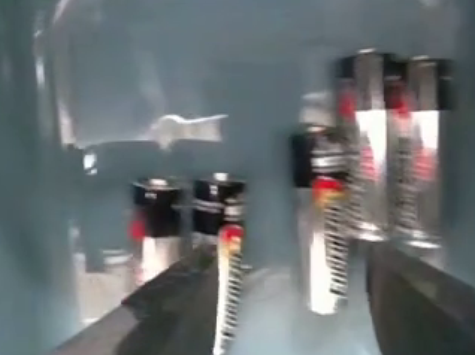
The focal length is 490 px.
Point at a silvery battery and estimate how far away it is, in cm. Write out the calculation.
Pixel: (320, 163)
Edges: (317, 126), (330, 312)
Apparent size = √((330 - 317)² + (312 - 126)²) = 186 px
Real size ≈ 5.3 cm
Depth = focal length × real size / apparent size = 490 × 5.3 / 186 = 14.0 cm
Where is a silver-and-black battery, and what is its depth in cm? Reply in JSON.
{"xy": [157, 194], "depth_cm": 13.6}
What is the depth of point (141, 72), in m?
0.138
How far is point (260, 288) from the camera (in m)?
0.150
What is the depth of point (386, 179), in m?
0.130
